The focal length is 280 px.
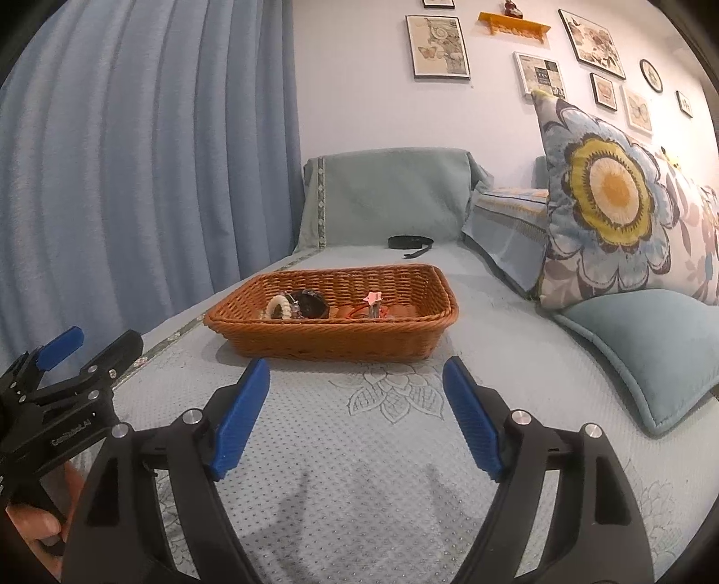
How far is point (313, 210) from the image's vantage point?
4.037ft

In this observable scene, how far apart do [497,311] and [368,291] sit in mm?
211

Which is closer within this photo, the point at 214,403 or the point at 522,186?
the point at 214,403

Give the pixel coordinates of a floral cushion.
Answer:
(616, 202)

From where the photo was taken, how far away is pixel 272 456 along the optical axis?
0.576 feet

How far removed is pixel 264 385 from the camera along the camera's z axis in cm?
10.6

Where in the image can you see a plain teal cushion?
(642, 354)

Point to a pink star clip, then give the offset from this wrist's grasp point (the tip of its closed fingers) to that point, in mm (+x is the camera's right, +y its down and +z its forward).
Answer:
(374,296), offset (18, -31, 207)

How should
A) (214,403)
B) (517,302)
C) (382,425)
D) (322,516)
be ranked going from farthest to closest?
1. (517,302)
2. (382,425)
3. (322,516)
4. (214,403)

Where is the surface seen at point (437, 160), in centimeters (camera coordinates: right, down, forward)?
(35.1, -58.7, 110.2)

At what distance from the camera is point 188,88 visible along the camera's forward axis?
520mm

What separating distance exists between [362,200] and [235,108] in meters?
0.673

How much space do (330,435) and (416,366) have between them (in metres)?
0.124

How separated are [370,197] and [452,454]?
44.94 inches

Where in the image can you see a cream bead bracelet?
(281, 302)

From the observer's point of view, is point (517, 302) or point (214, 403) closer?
point (214, 403)

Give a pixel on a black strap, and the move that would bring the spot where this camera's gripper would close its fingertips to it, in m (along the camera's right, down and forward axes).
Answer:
(410, 242), offset (0.201, -0.227, 0.924)

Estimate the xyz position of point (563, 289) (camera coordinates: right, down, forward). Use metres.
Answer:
(0.310, -0.003, 0.336)

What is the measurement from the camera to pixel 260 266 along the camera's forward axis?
98.9 centimetres

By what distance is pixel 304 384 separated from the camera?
0.867 ft

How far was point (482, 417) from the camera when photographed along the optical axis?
0.073 m

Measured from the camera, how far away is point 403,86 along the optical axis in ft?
3.684
